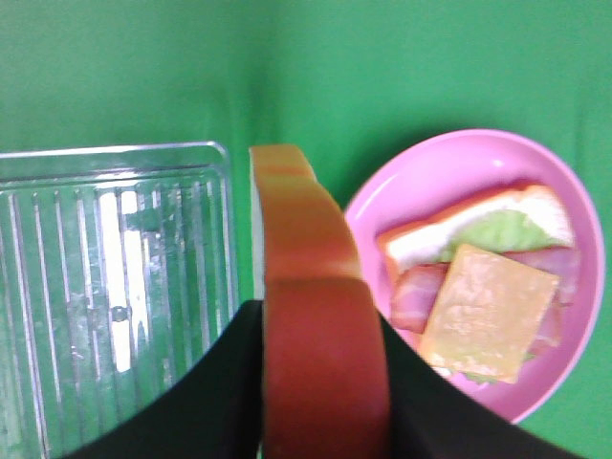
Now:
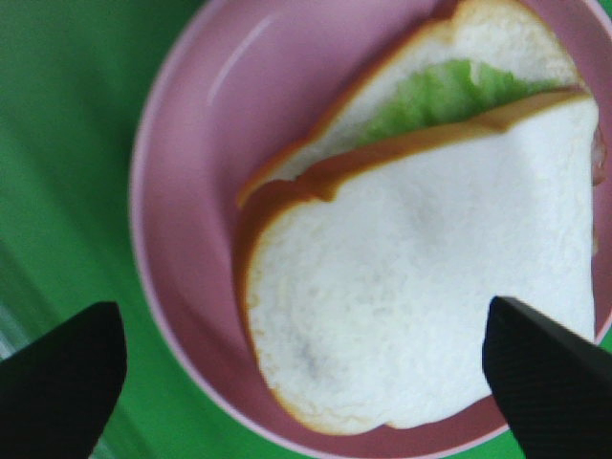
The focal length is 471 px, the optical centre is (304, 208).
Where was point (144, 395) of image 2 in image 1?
hidden
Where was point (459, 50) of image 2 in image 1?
[523, 207]
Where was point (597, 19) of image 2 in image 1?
[593, 218]
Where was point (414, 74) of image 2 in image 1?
[498, 210]
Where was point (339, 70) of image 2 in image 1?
[454, 194]
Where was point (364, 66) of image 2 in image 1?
[467, 197]
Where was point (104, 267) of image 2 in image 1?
hidden
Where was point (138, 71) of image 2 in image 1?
[353, 156]
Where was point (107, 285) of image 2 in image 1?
hidden
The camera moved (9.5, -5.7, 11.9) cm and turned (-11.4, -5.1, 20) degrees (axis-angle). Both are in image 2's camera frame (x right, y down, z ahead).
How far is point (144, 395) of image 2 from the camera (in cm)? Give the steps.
Same point in image 1: hidden, so can't triangulate
Depth by eye ≈ 20.7 cm
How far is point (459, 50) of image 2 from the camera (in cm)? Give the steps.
Same point in image 1: (523, 207)
Lens distortion: small
With the camera's turn undone = (523, 207) rotated by (11.4, 5.1, -20) degrees = (553, 21)
Disparity in x = 553 − 459 = 94 px
Pixels from centre = 553 − 304 = 249 px
Depth = (focal length × move right − pixels from centre × move ahead) / disparity = (471 × 9.5 − 249 × 11.9) / 94 = (4474.5 − 2963.1) / 94 = 1511.4 / 94 = 16.1 cm
